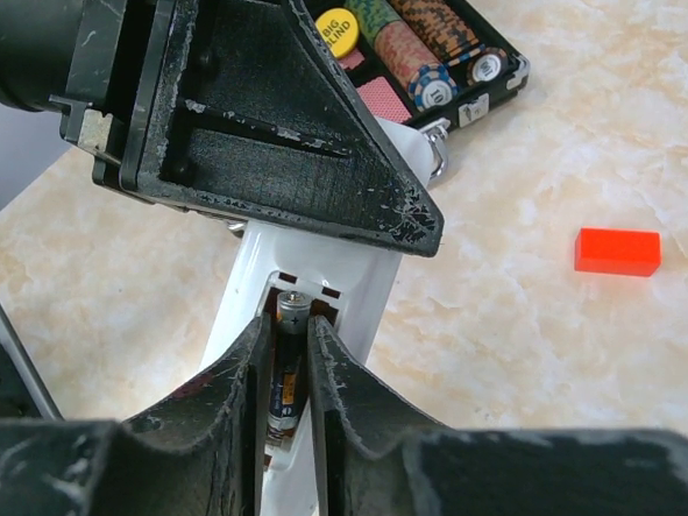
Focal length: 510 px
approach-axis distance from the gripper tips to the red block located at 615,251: 153mm
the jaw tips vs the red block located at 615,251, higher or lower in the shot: lower
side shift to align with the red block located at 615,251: 228mm to the right
